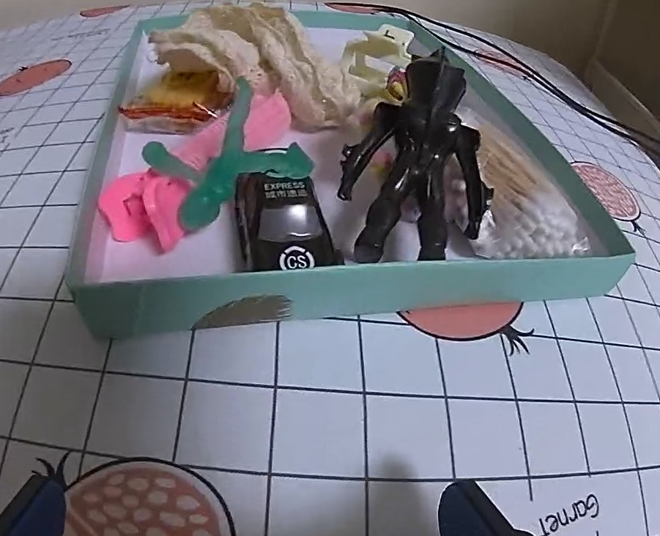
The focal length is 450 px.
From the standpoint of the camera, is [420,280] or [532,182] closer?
[420,280]

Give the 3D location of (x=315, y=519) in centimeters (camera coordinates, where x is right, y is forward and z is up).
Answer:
(-0.2, 11.3, -7.0)

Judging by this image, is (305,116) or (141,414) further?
(305,116)

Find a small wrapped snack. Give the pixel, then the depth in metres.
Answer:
[171, 106], 0.214 metres

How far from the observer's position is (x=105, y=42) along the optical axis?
355 mm

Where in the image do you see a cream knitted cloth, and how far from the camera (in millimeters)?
(277, 51), 206 millimeters

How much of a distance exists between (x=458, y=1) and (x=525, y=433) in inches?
21.69

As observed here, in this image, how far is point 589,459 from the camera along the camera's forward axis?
5.42 inches

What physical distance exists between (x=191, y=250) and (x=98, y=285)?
0.183 feet

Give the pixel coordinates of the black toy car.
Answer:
[285, 231]

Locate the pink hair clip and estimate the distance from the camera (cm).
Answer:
(160, 190), 16.5 cm

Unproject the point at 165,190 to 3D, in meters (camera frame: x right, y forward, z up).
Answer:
(-0.062, 0.166, 0.032)

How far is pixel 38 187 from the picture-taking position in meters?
0.197

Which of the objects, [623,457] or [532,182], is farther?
[532,182]

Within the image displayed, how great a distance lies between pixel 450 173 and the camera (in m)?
0.183

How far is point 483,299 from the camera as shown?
0.173 m

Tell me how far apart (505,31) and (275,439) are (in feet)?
2.006

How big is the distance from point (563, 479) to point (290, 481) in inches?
3.82

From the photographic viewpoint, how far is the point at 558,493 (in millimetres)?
128

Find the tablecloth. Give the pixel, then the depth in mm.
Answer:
(314, 388), 142 mm

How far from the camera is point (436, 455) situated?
13.2 cm

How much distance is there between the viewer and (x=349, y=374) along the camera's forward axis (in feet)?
0.483

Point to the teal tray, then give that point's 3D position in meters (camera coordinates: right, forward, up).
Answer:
[314, 300], at (-0.005, 0.150, -0.011)
